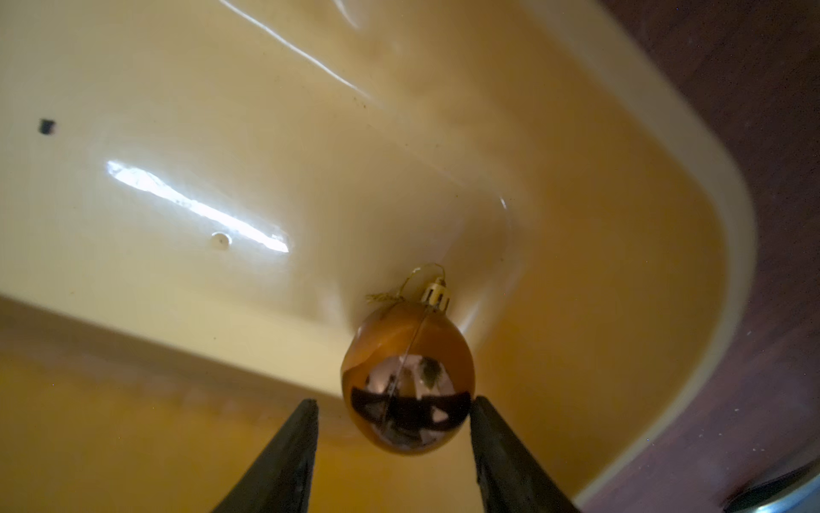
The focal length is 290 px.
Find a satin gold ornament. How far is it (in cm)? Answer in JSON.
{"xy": [408, 372], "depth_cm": 8.8}
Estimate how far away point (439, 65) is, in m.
0.092
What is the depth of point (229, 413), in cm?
12.9
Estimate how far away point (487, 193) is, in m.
0.111
